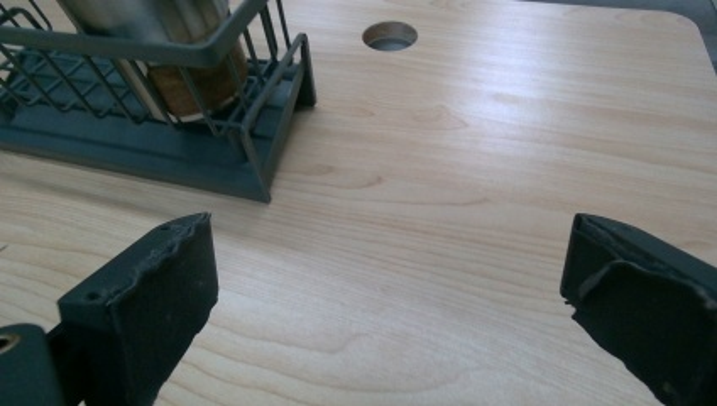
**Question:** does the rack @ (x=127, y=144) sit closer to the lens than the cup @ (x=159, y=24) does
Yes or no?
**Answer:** No

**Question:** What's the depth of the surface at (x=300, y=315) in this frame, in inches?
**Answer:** Along the camera's viewing axis, the surface at (x=300, y=315) is 7.4 inches out.

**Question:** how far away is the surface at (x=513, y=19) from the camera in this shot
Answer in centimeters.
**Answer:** From where the picture was taken, the surface at (x=513, y=19) is about 33.4 centimeters away.

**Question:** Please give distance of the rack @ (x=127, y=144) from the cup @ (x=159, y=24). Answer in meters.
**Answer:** The straight-line distance between the rack @ (x=127, y=144) and the cup @ (x=159, y=24) is 0.114 meters.

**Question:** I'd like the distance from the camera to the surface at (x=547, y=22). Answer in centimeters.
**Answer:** The surface at (x=547, y=22) is at a depth of 32.7 centimeters.

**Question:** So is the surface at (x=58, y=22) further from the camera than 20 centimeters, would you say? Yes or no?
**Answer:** Yes

